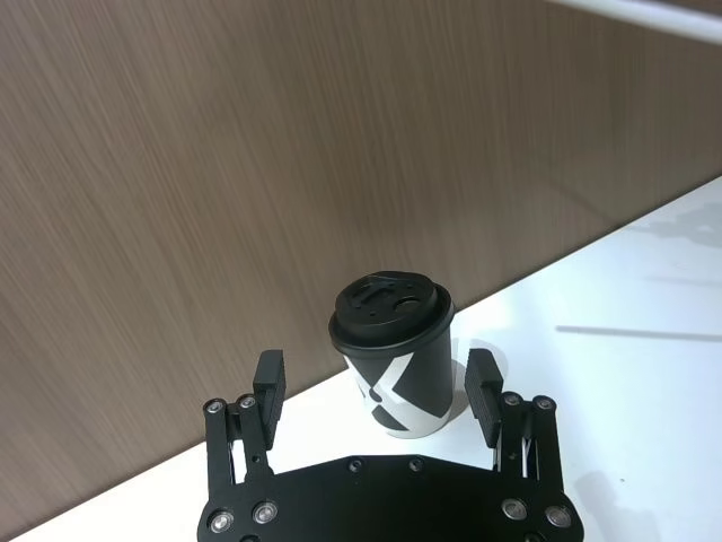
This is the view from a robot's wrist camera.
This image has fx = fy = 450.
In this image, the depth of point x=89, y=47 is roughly 0.28 m.
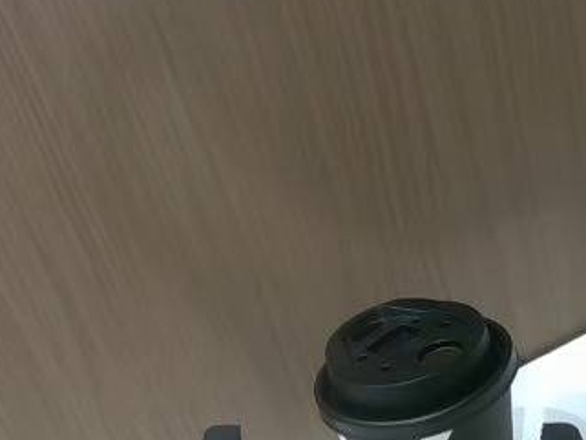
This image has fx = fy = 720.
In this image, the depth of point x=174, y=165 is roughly 0.36 m.
